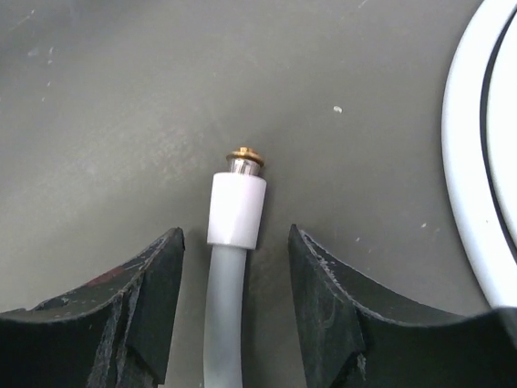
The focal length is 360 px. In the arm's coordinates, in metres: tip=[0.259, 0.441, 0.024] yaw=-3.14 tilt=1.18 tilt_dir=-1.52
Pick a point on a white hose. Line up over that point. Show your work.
White hose: at (507, 110)
Spot straight below the gripper: (236, 238)
Error right in the image: about 0.109 m
Error up in the image: about 0.047 m
Image right, in the arm's axes = (cos(yaw), sin(yaw)) = (cos(-3.14), sin(-3.14)) = (-1.000, -0.002)
Image up, in the arm's axes = (-sin(yaw), cos(yaw)) = (0.002, -1.000)
Move = error right * image right + error up * image up = 0.109 * (-1.000, -0.002) + 0.047 * (0.002, -1.000) = (-0.109, -0.047) m
New position = tip + move = (0.259, 0.441) + (-0.109, -0.047) = (0.150, 0.394) m
Distance to move = sqrt((-0.109)^2 + (-0.047)^2) = 0.119 m
Lined up to begin with (within 0.02 m)? 0.119 >= 0.02, so no
